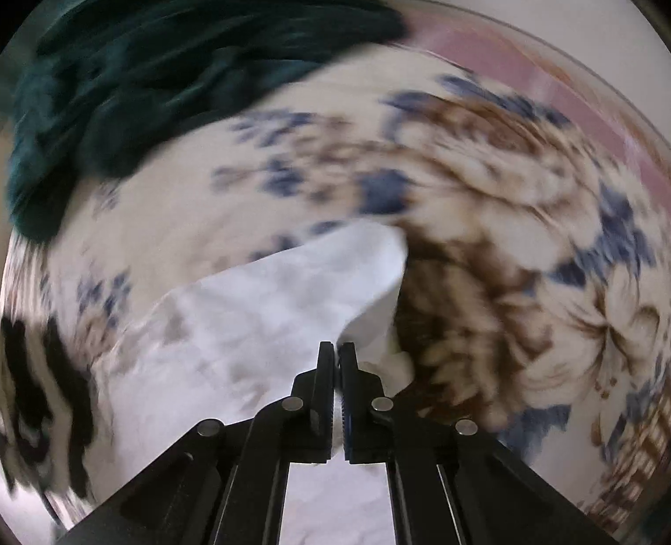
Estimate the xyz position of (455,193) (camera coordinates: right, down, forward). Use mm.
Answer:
(80, -53, 165)

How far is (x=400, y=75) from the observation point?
0.20 meters

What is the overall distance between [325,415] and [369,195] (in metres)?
0.14

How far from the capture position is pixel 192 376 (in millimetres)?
157

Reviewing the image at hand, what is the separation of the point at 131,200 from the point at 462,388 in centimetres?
35.0

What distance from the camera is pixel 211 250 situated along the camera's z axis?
0.19 meters

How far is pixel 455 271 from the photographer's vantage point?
0.15 meters

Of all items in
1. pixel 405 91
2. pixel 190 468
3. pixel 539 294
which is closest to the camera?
pixel 190 468

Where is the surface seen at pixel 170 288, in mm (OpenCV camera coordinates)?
(-134, 13, 193)

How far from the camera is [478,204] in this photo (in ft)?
0.52

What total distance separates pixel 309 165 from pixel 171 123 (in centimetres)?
21.0

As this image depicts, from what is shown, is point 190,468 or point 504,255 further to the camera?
point 504,255

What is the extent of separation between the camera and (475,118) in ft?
0.57

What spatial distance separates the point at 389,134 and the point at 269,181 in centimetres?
9.9

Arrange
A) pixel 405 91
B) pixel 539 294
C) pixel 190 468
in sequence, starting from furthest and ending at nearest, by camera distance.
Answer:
pixel 405 91 > pixel 539 294 > pixel 190 468

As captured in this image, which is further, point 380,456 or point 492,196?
point 492,196

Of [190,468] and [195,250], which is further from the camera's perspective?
[195,250]

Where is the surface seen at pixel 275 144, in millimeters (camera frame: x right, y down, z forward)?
(-50, -107, 206)

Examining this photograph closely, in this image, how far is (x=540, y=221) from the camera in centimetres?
14.6

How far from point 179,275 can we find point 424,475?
0.694ft

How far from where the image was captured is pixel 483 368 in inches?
5.19

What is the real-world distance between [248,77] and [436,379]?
332 mm

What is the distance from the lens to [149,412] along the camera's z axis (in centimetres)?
15.8
